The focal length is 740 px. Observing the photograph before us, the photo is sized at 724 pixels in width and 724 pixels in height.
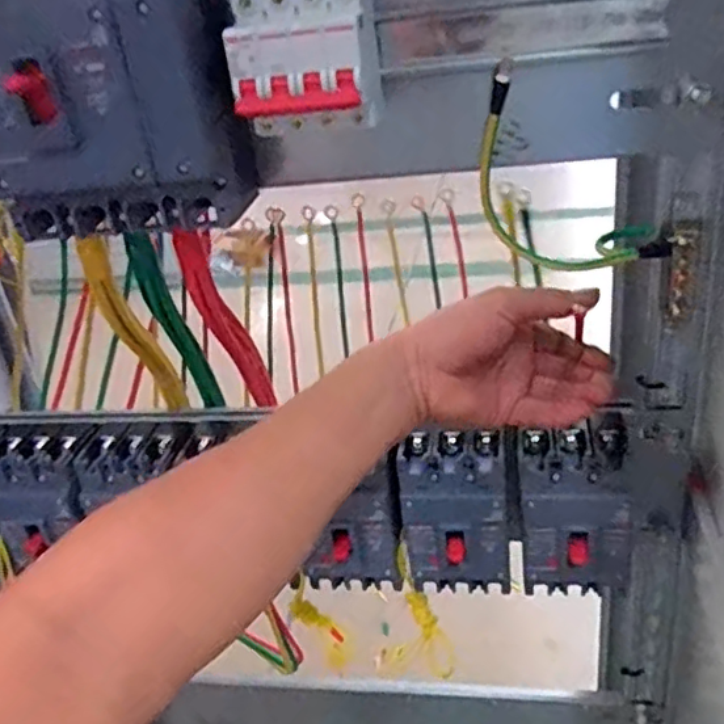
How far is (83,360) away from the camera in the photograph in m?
0.70

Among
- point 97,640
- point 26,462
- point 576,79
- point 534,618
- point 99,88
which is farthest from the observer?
point 534,618

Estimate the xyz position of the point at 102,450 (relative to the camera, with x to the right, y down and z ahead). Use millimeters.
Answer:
(-204, 70, 587)

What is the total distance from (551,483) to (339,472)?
0.565 feet

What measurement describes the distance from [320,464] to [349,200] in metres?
0.28

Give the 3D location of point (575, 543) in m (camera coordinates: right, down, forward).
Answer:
(0.148, 0.126, 0.514)

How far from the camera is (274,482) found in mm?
392

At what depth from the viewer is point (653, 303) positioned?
0.49 metres

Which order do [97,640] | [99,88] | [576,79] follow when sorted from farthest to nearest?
[576,79] > [99,88] > [97,640]

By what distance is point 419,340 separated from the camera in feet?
1.51

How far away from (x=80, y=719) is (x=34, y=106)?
0.992ft

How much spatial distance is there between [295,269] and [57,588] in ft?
1.17

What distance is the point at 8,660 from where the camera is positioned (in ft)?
1.01

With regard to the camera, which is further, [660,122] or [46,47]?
[660,122]

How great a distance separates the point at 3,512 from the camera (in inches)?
22.90

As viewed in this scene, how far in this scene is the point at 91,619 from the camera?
0.33 metres

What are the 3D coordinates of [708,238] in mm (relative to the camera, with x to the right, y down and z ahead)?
(220, -79, 465)

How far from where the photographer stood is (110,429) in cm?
61.2

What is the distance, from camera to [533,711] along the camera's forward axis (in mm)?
1249

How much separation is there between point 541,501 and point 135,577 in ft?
0.93

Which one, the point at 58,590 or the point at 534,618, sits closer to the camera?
the point at 58,590

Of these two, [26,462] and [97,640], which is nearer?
[97,640]

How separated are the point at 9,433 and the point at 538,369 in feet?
1.41
